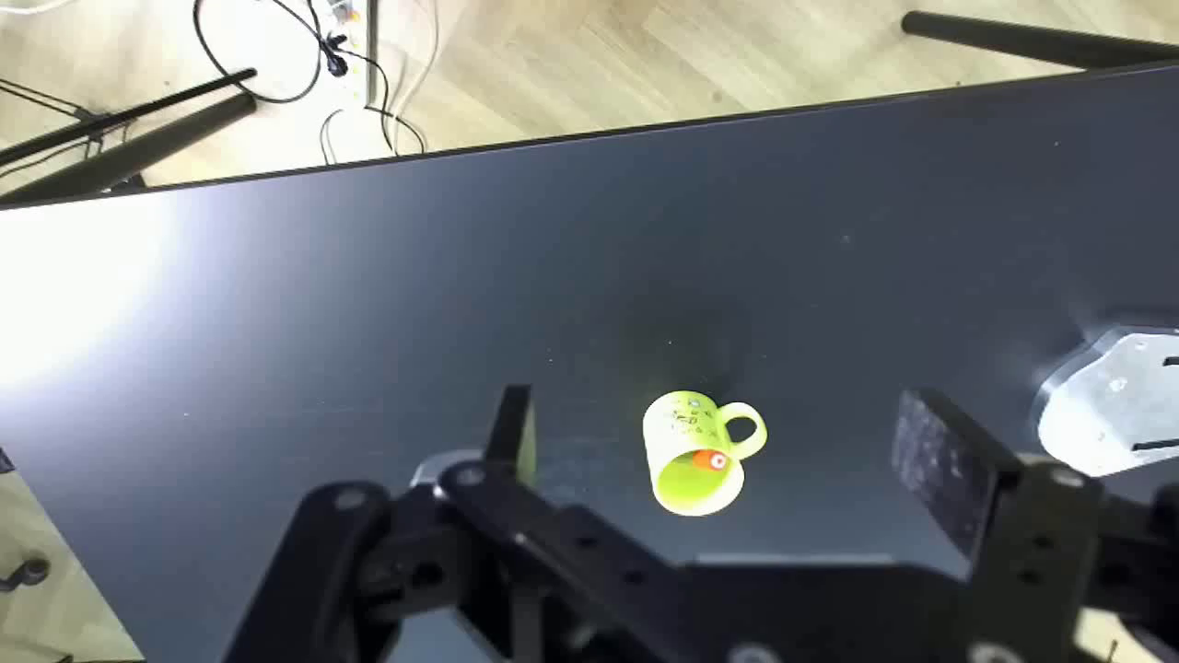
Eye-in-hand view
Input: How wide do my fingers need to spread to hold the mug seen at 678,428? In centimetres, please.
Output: 10.1 centimetres
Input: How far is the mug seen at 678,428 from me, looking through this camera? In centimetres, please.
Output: 65.4 centimetres
